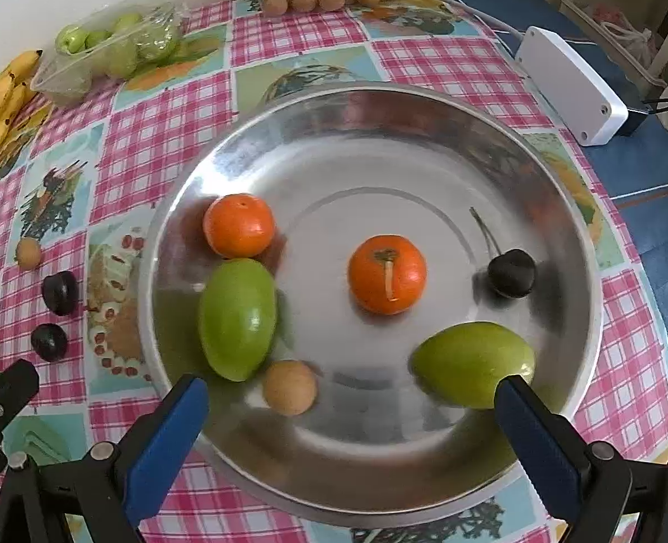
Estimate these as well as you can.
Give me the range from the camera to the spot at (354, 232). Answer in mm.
About 187 millimetres

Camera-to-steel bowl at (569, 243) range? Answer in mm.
About 149 millimetres

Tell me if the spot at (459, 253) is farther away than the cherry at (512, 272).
Yes

